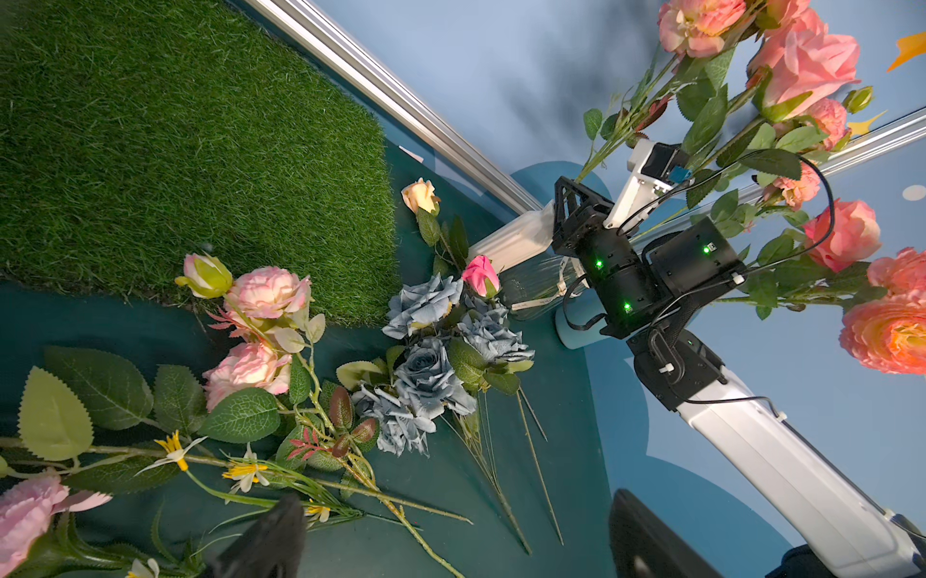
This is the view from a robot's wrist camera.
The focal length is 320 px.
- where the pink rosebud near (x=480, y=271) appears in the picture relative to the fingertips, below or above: above
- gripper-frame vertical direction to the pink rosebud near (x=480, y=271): down
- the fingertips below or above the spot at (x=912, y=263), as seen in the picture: below
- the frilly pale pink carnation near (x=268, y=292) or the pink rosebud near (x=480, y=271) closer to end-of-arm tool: frilly pale pink carnation
